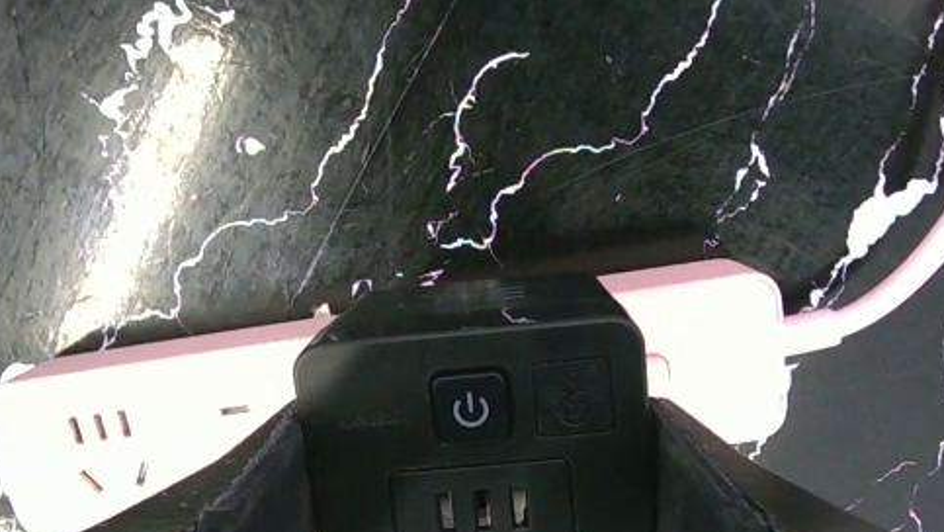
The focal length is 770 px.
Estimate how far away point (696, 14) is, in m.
0.193
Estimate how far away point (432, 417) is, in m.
0.126
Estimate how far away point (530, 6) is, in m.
0.192
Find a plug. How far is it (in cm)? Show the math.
Position in the image: (473, 413)
Endpoints: (308, 478), (647, 452)
Size in the image = √((647 − 308)² + (478 − 452)²) = 340 px
Real size ≈ 5.7 cm
Distance from the camera = focal length × real size / size in the image = 770 × 5.7 / 340 = 12.9 cm
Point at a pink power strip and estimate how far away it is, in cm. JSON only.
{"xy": [90, 433], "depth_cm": 19.3}
